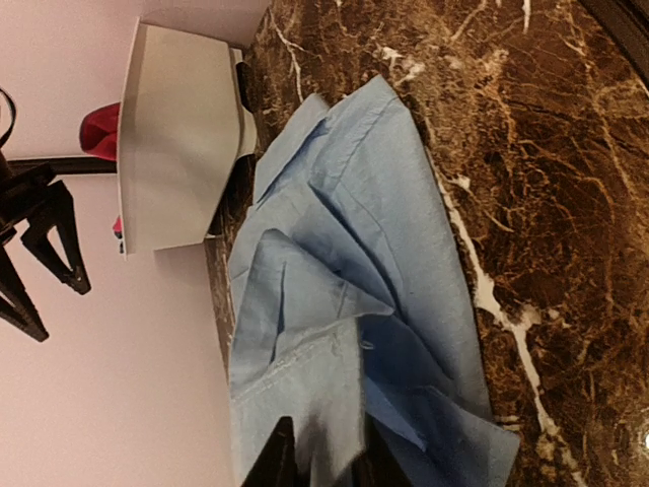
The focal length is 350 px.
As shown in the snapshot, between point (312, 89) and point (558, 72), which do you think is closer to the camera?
point (558, 72)

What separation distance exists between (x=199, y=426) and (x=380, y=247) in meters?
0.593

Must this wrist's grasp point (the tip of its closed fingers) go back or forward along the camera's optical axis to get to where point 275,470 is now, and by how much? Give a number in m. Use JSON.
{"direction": "back", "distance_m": 0.024}

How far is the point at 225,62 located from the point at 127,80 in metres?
0.163

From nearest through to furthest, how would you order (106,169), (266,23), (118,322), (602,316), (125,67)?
(602,316)
(266,23)
(125,67)
(118,322)
(106,169)

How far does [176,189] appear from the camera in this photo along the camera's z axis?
42.8 centimetres

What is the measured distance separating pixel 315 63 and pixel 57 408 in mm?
713

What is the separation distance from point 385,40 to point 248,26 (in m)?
0.390

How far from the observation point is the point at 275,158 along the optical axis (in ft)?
0.999

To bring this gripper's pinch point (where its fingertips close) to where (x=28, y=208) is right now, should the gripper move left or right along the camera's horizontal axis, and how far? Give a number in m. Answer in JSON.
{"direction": "left", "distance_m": 0.195}

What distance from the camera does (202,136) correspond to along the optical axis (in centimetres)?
37.3

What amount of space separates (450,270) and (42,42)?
64.3cm

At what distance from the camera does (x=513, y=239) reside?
0.142 metres

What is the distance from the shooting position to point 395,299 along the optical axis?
0.641 ft

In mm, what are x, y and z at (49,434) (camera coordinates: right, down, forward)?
(-507, 360, 456)

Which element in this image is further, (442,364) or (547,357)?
(442,364)

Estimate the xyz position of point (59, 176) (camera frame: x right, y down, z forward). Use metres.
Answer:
(-0.596, -0.160, 0.646)

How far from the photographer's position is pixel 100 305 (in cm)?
60.1

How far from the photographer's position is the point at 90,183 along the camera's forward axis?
0.677m

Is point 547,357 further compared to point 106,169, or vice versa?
point 106,169

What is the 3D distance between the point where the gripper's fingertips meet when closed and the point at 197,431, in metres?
0.635

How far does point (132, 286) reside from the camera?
0.644m

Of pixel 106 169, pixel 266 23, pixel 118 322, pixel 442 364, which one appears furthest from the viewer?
pixel 106 169

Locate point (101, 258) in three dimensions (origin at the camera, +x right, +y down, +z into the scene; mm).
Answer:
(-448, 28, 635)

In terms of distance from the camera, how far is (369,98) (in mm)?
195

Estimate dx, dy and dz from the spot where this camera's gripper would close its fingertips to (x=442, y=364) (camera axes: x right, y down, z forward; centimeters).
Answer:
(6.3, 0.8, 7.3)

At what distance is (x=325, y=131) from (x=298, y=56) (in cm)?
13.4
